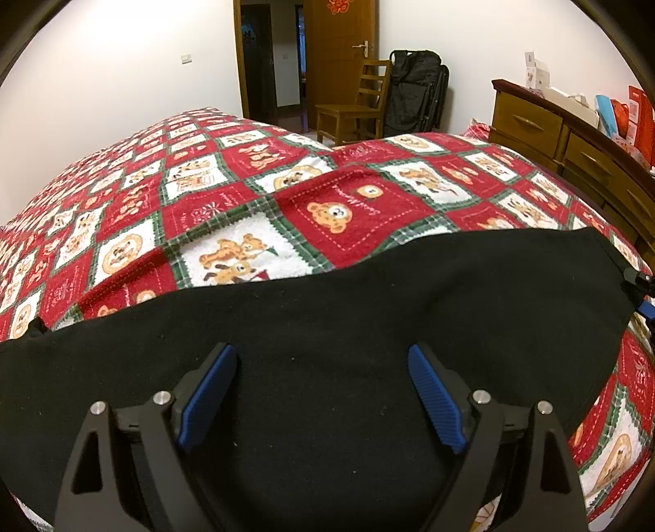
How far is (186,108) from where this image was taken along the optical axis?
1507mm

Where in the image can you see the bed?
[254, 197]

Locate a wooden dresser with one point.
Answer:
(573,139)

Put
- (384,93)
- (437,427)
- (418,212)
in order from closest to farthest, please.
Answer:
1. (437,427)
2. (418,212)
3. (384,93)

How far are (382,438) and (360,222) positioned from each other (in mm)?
140

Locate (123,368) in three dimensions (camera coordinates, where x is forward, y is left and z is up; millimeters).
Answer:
(93, 101, -46)

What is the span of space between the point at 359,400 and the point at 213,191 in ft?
0.812

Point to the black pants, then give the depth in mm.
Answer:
(369, 319), 114 mm

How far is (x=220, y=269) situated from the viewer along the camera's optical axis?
0.162 meters

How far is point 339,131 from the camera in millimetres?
1507

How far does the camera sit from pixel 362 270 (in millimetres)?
133

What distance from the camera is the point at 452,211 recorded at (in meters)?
0.181

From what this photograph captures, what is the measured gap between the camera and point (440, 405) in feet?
0.231

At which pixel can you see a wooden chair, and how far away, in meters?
(355,109), 1.522 meters

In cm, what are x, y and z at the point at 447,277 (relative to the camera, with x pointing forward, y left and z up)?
(11.6, -6.5, 0.1)

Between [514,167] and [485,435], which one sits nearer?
[485,435]

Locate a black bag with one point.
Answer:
(416, 92)

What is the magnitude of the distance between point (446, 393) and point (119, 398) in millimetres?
144

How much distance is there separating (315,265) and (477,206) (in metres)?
0.170

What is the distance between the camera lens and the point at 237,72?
1566 mm

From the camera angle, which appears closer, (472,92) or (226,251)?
(226,251)

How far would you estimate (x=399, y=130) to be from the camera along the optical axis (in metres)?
1.472

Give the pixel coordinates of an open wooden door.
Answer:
(338,57)
